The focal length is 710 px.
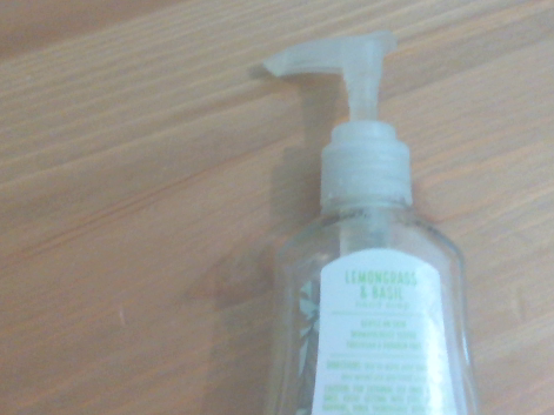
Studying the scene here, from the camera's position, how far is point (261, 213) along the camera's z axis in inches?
9.26

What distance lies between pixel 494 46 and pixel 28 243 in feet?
0.574

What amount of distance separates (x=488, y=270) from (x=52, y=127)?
152 mm

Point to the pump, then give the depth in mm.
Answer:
[339,58], 250 mm

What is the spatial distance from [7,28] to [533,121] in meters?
0.185

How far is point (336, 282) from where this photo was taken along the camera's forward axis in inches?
8.08

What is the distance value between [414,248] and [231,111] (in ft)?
0.260

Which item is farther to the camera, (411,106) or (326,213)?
(411,106)

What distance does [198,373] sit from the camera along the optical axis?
221mm

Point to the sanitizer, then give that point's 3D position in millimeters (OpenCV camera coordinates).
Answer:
(374,346), at (27, 38, 197)

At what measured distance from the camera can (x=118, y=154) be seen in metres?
0.236

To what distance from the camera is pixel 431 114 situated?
0.250 meters

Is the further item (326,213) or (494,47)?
(494,47)

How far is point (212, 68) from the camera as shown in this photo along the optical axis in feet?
0.810

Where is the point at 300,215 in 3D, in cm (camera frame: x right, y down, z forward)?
(0.8, 0.3, 23.6)

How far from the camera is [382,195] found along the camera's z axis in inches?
8.53

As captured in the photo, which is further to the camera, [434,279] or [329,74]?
[329,74]

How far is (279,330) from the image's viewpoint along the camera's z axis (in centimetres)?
21.9

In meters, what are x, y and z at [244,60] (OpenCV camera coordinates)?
(-0.012, -0.052, 0.249)
